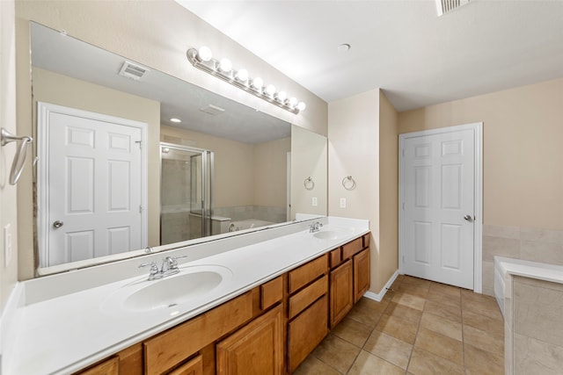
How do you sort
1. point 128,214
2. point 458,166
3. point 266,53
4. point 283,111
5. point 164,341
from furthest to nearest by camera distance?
point 458,166 → point 283,111 → point 266,53 → point 128,214 → point 164,341

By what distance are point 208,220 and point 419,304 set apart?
2.35m

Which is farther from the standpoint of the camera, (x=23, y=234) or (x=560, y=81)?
(x=560, y=81)

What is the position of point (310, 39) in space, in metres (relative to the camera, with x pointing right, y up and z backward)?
(0.21, 1.08, -1.59)

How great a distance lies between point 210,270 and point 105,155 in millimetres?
800

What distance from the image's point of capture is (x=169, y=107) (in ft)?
4.36

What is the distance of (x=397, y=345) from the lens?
1727 millimetres

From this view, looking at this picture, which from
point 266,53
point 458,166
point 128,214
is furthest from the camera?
point 458,166

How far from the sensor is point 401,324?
198 cm

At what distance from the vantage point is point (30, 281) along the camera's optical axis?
0.86 meters

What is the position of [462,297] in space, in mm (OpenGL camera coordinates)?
(2040, -1241, -2461)

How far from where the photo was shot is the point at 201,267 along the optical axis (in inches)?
50.0

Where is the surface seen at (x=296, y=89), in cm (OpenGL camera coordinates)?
(16, 102, -225)

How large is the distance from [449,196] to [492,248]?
0.70m

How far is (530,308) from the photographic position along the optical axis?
95cm

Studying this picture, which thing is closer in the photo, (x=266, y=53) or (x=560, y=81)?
(x=266, y=53)

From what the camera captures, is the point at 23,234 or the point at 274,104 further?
the point at 274,104

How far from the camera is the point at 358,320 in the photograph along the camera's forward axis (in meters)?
2.04

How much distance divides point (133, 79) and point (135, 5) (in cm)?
37

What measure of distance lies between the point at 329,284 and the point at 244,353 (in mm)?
889

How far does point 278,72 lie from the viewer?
201 centimetres

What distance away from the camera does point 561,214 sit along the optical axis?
2.13m

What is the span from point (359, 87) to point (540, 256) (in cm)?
253
